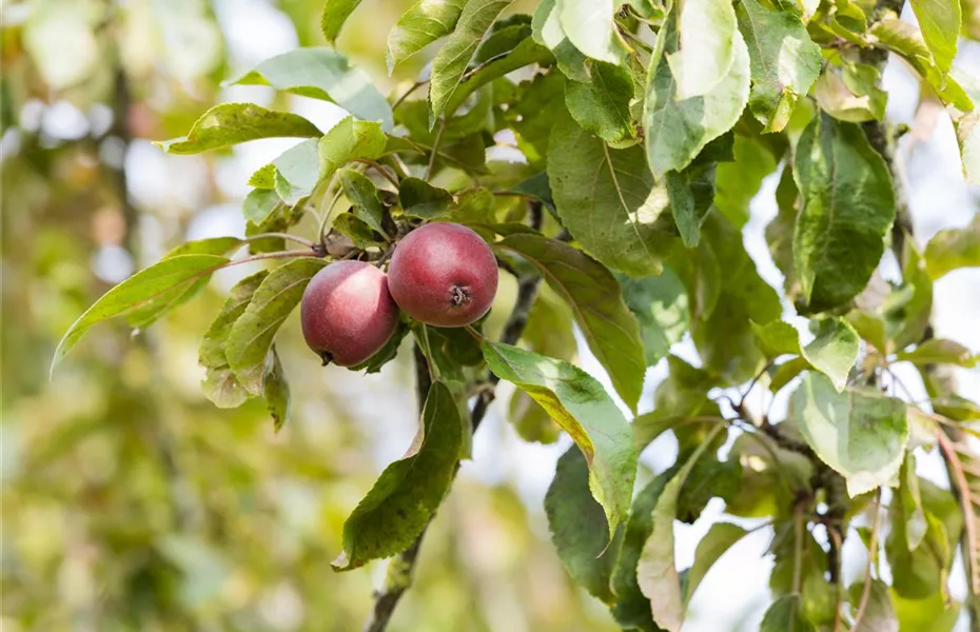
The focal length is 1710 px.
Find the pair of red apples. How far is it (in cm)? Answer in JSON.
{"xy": [409, 283], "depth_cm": 71.6}
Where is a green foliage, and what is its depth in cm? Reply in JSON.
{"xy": [407, 488], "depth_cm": 76.8}
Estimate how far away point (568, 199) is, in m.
0.769
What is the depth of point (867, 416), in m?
0.785
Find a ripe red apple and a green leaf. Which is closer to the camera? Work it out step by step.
Ripe red apple: pixel (443, 275), depth ≈ 70.6 cm
Green leaf: pixel (839, 212), depth ≈ 79.6 cm
Compare the depths: 70.6 < 79.6
Answer: ripe red apple
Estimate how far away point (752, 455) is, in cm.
89.7
